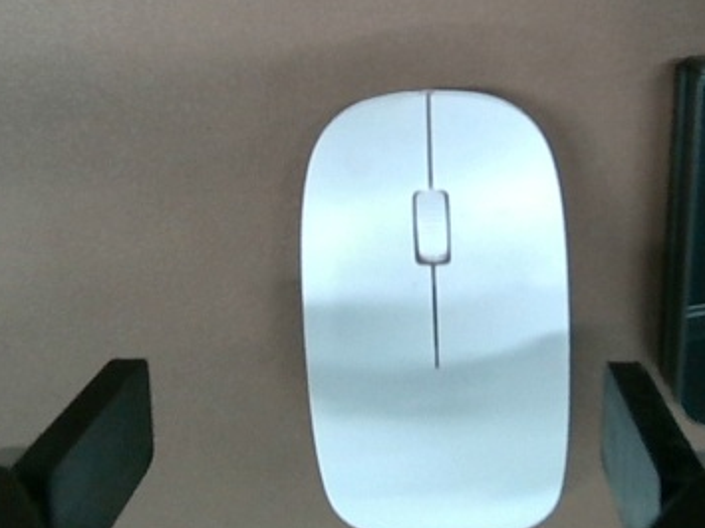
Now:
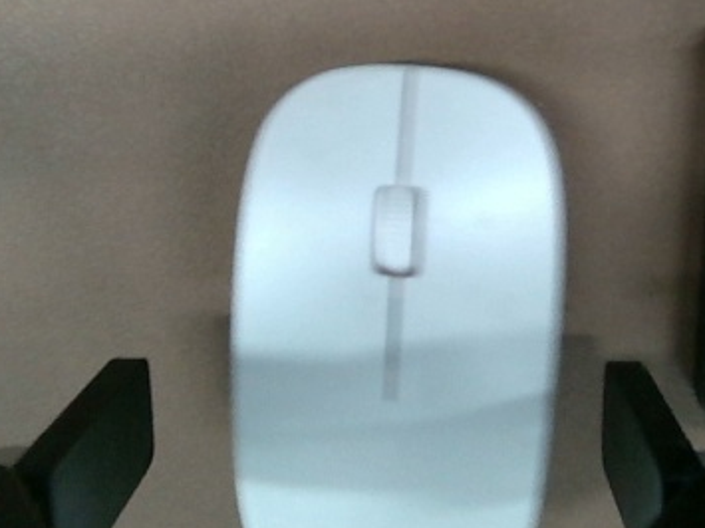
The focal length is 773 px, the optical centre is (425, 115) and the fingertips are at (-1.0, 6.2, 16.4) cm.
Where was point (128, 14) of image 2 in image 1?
[181, 53]
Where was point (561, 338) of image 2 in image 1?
[569, 319]
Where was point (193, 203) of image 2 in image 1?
[245, 210]
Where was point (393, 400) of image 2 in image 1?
[436, 370]
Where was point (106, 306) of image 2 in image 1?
[159, 300]
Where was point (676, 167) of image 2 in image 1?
[640, 180]
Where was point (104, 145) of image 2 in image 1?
[160, 163]
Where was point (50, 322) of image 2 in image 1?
[109, 315]
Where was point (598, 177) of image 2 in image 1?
[578, 187]
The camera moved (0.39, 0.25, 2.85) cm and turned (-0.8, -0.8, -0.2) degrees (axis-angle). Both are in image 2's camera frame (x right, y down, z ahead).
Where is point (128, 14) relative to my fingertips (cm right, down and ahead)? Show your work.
Match in image 1: (181, 53)
Lens distortion: small
With the camera's turn undone = (181, 53) rotated by (0.8, 0.8, 0.2) degrees = (193, 42)
Disparity in x = 193 - 128 = 65 px
Pixels from centre = 193 - 425 = -232 px
Depth = (focal length × move right - pixels from centre × move ahead) / disparity = (773 × 0.39 - (-232) × 2.85) / 65 = (301.47 - (-661.2)) / 65 = 962.67 / 65 = 14.8 cm
Right of the camera = (x - centre x) × depth / focal length = (128 - 425) × 14.8 / 773 = -5.7 cm
Down from the camera = (y - centre y) × depth / focal length = (14 - 115) × 14.8 / 773 = -1.9 cm
Offset = (right, down, depth) - fingertips = (-5.7, -1.9, 14.8) - (-1.0, 6.2, 16.4) = (-4.7, -8.1, -1.6) cm
Is that point where the fingertips would close? no
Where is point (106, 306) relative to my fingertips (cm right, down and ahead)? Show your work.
Match in image 1: (159, 300)
Lens distortion: small
With the camera's turn undone = (159, 300) rotated by (0.8, 0.8, 0.2) degrees = (171, 287)
Disparity in x = 171 - 106 = 65 px
Pixels from centre = 171 - 425 = -254 px
Depth = (focal length × move right - pixels from centre × move ahead) / disparity = (773 × 0.39 - (-254) × 2.85) / 65 = (301.47 - (-723.9)) / 65 = 1025.37 / 65 = 15.8 cm
Right of the camera = (x - centre x) × depth / focal length = (106 - 425) × 15.8 / 773 = -6.5 cm
Down from the camera = (y - centre y) × depth / focal length = (306 - 115) × 15.8 / 773 = 3.9 cm
Offset = (right, down, depth) - fingertips = (-6.5, 3.9, 15.8) - (-1.0, 6.2, 16.4) = (-5.5, -2.3, -0.6) cm
Is that point where the fingertips would close? no
